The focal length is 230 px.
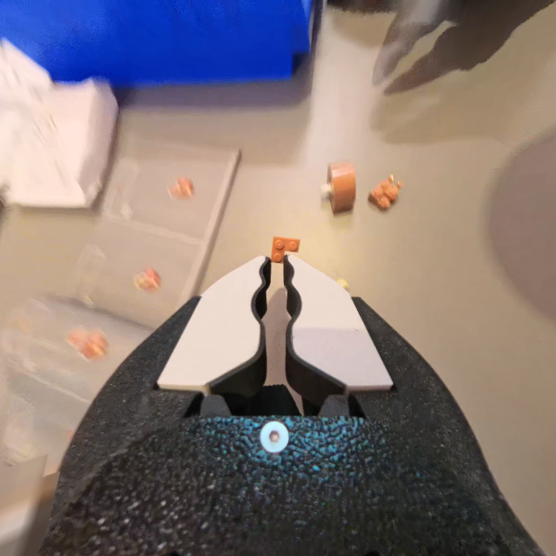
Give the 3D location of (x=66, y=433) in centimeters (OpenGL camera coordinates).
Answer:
(-18.1, -13.3, -19.9)

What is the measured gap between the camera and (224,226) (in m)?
0.22

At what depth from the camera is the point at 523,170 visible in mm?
182

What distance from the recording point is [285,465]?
1.77 inches

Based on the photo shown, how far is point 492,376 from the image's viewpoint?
168mm

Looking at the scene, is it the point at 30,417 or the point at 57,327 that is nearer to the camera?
the point at 57,327

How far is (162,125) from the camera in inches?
9.49

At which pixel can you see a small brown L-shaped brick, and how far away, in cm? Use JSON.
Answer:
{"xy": [285, 248], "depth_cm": 13.9}

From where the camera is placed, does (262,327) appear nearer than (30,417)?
Yes

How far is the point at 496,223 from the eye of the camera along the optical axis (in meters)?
0.18

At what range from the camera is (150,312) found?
210 millimetres

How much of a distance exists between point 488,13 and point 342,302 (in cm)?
30.5

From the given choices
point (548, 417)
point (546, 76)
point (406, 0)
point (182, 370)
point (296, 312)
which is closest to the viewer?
point (182, 370)

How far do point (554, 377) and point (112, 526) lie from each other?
0.831 feet

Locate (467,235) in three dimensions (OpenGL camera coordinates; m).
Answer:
(0.148, 0.033, -0.182)

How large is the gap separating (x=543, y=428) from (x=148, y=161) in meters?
0.39

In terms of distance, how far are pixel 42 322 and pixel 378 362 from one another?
24.7 centimetres

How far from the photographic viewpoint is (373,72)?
0.21 m
